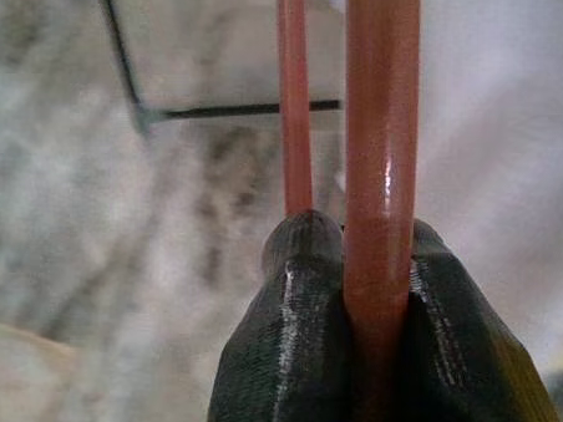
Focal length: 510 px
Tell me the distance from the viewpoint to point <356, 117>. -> 6.3 cm
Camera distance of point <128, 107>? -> 93.7 cm
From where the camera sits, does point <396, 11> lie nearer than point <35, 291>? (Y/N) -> Y
